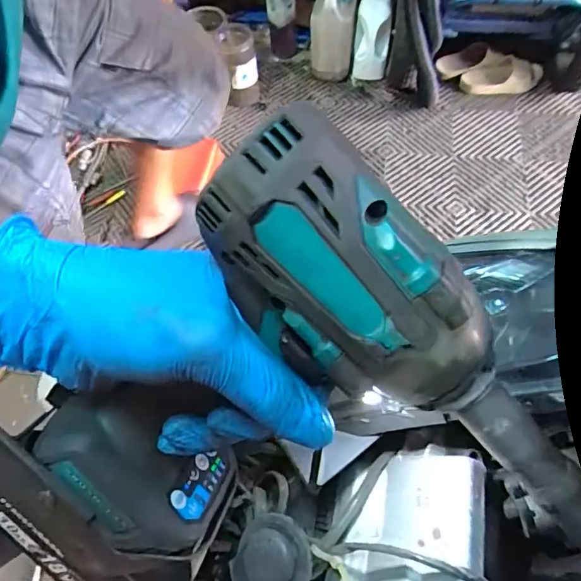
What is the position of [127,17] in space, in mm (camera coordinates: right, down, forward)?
(-233, -391, 677)

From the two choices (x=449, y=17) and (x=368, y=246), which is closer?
(x=368, y=246)

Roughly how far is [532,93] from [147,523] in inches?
66.64

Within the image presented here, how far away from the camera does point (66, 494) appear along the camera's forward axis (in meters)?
0.205

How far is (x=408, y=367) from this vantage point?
0.158 metres

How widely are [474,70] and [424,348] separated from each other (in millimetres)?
1665

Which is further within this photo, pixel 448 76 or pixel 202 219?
pixel 448 76

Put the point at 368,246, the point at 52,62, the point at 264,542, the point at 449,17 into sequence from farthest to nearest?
the point at 449,17 → the point at 52,62 → the point at 264,542 → the point at 368,246

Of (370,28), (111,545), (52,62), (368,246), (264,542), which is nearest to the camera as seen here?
(368,246)

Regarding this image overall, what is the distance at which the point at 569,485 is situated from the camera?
18.2cm

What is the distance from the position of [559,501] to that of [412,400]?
2.90 inches

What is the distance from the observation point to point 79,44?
25.08 inches

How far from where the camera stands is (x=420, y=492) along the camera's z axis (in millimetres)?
250

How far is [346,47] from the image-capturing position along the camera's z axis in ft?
4.907

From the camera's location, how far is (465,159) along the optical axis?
4.685 feet

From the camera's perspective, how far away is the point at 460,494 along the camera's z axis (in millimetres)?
238

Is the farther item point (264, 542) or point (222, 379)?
point (264, 542)

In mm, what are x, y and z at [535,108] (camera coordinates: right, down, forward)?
(769, -571, 1482)

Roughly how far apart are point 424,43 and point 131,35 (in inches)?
38.23

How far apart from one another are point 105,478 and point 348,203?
0.523ft

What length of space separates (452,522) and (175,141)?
72.2 centimetres

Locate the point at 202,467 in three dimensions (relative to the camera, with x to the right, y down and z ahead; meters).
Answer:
(-0.045, 0.091, 0.242)

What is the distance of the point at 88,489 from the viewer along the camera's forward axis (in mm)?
206
